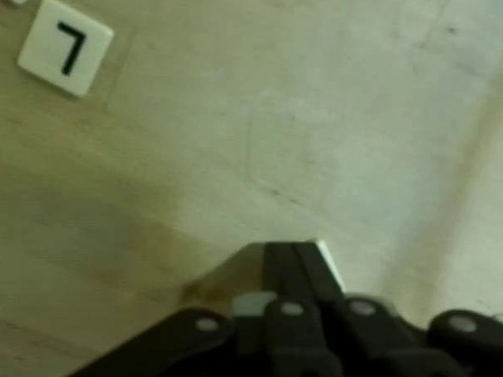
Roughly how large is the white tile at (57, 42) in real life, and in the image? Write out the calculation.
Physical span ≈ 1.9 cm
Endpoints: (31, 30), (100, 64)
Span in the image = √((100 - 31)² + (64 - 30)²) = 77 px
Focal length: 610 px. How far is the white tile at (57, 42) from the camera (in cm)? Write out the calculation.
Depth = focal length × physical span / span in the image = 610 × 1.9 / 77 = 15.1 cm
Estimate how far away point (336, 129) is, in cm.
16.3
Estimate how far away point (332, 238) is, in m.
0.174
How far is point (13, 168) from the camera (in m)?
0.167
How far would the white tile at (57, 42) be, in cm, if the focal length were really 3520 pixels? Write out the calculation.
Depth = focal length × physical span / span in the image = 3520 × 1.9 / 77 = 86.9 cm
